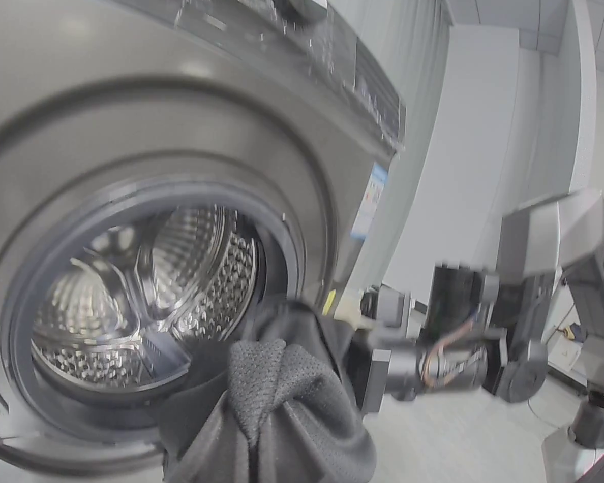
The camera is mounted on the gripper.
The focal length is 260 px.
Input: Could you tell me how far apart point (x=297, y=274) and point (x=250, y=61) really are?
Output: Around 24.3 cm.
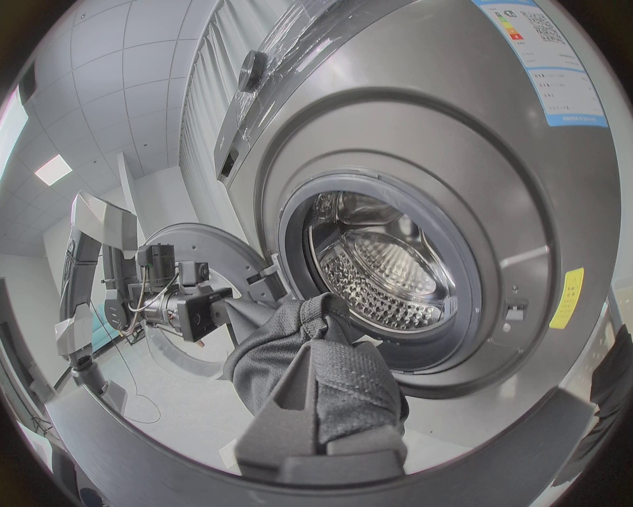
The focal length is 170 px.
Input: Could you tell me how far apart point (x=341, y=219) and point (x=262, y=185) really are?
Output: Around 34.9 cm.
